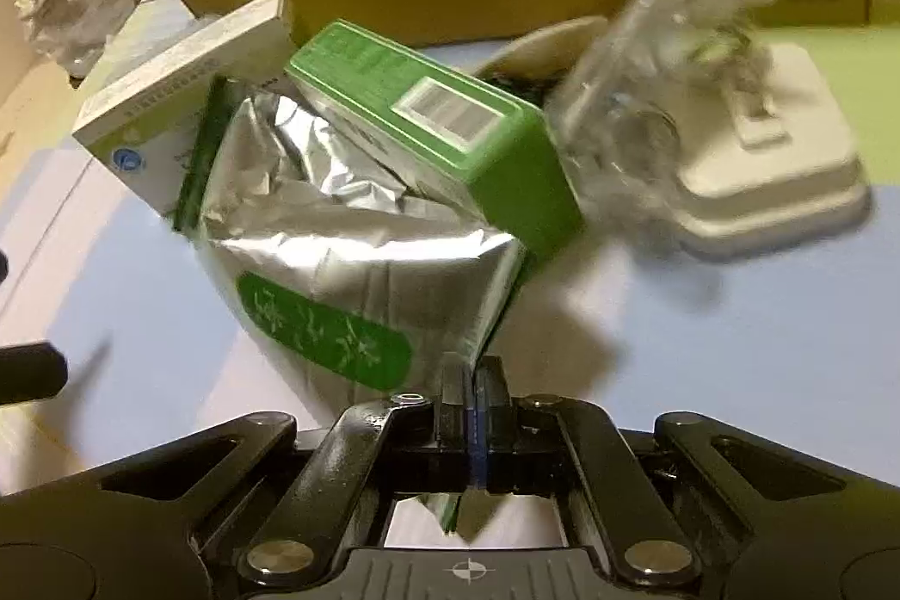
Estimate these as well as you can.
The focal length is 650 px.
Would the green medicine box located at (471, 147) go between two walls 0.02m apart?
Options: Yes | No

No

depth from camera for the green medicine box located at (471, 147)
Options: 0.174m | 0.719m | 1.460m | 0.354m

0.174m

